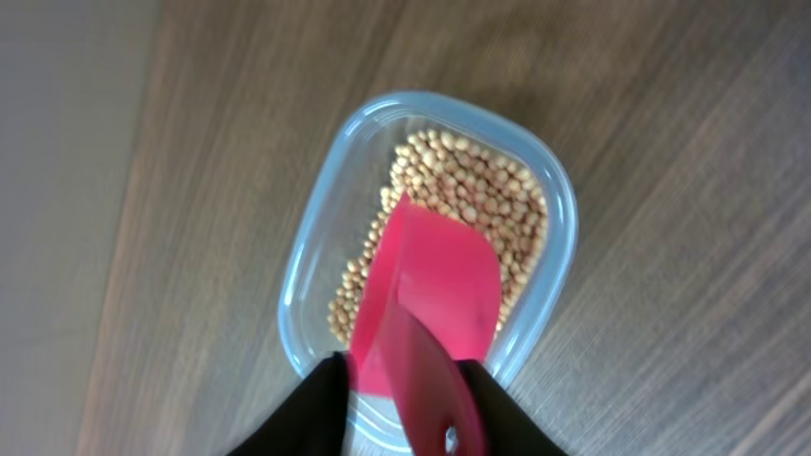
- Can you tell which is nearer the fingertips, the pink scoop located at [435, 276] or the container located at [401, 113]? Format: JSON
- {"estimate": "pink scoop"}
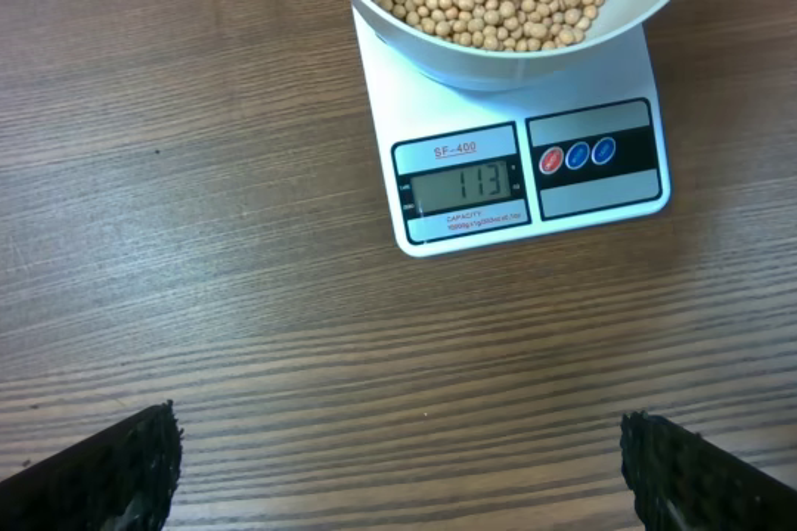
- Can you tell which is nearer the fingertips, the bowl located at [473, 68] or the scale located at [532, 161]? Format: JSON
- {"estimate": "bowl"}
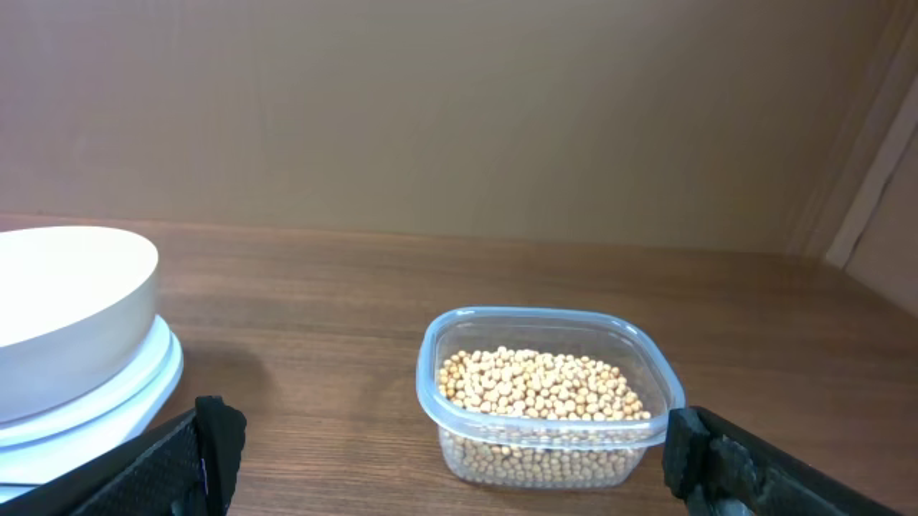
- Can you tell which is nearer the fingertips, the white scale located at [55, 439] or the bowl located at [78, 270]? Format: JSON
- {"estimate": "white scale"}
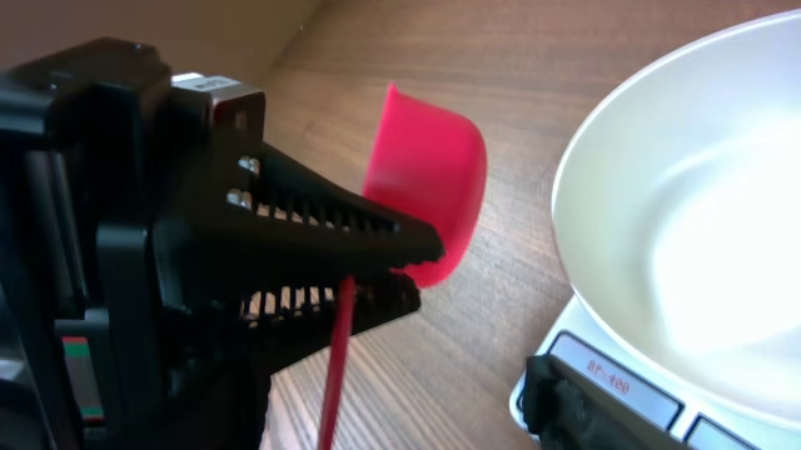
- Can you tell which is nearer the fingertips, the scale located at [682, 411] or the pink scoop located at [427, 173]? Format: JSON
- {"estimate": "pink scoop"}
